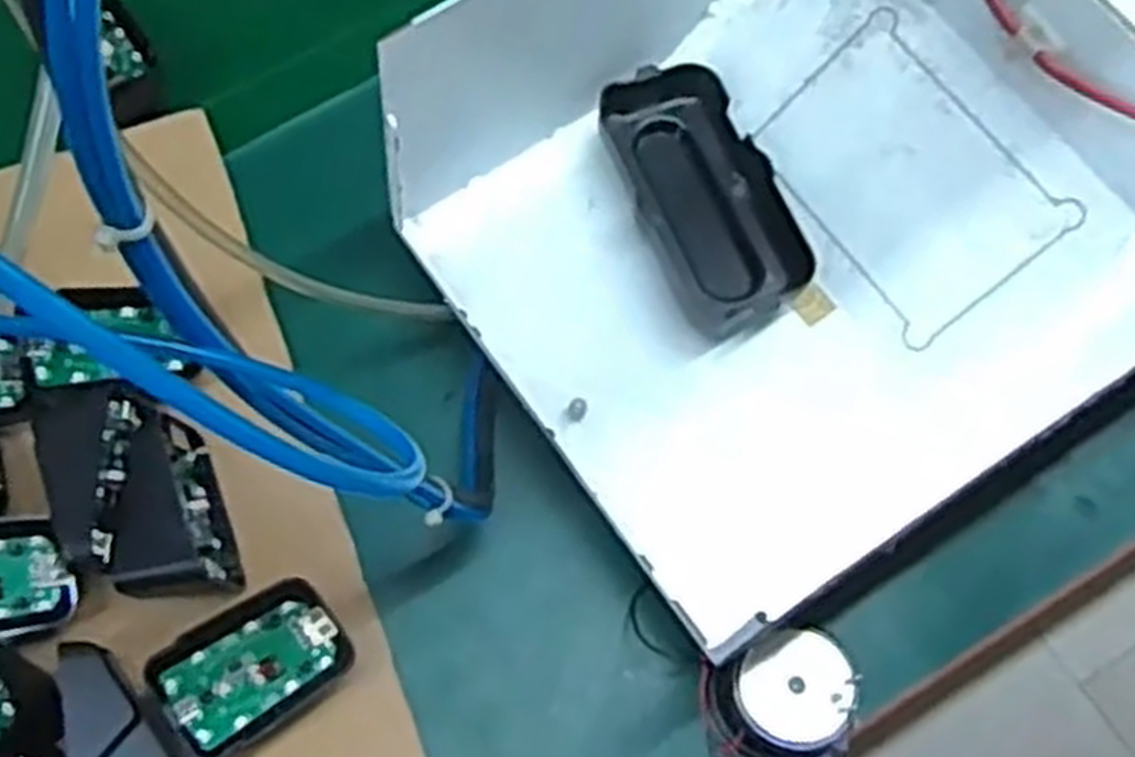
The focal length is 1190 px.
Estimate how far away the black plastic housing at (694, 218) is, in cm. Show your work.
Edge pixels: (647, 67), (763, 318)
Real size ≈ 11.2 cm
Size in pixels = √((763 - 647)² + (318 - 67)²) = 277 px
Depth = focal length × real size / size in pixels = 1190 × 11.2 / 277 = 48.1 cm
